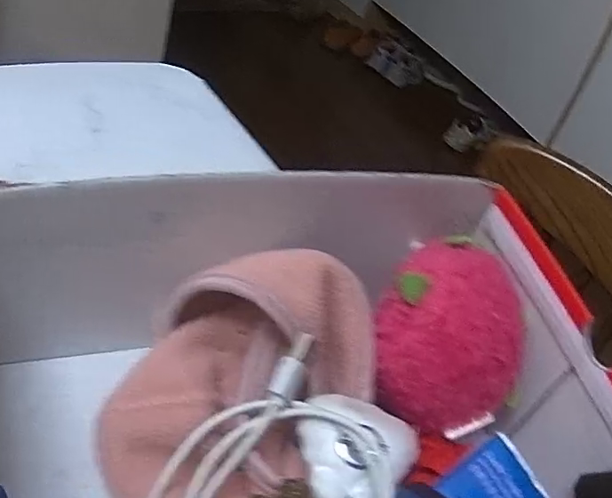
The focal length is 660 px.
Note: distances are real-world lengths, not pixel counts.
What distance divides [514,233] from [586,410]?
0.10m

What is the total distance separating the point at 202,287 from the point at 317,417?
0.07 meters

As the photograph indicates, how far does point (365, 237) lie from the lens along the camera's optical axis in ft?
1.12

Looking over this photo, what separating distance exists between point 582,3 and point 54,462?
6.373 feet

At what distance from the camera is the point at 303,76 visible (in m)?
2.26

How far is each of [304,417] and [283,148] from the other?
166.2 cm

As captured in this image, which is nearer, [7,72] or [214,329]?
[214,329]

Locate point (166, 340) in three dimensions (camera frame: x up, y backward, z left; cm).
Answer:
(-3.9, -28.4, 6.1)

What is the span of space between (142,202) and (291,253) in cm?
6.8

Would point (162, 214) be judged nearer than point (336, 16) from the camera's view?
Yes

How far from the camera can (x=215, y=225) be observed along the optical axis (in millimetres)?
301

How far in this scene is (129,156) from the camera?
1.497 ft

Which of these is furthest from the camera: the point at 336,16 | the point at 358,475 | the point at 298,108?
the point at 336,16

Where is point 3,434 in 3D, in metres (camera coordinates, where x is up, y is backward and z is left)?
(-0.085, -0.278, 0.141)

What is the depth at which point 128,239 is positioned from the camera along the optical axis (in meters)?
0.29

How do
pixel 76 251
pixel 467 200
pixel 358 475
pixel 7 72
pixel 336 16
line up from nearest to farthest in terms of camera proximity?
pixel 358 475 → pixel 76 251 → pixel 467 200 → pixel 7 72 → pixel 336 16

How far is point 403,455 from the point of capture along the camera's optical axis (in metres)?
0.26

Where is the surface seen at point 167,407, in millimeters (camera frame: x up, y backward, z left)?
(-66, -267, 57)

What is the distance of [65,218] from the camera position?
26.6cm

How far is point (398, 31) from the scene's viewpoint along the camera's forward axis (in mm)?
2517

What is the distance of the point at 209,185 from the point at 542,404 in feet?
0.65

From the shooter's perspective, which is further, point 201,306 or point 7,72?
point 7,72

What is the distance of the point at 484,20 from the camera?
6.850 ft
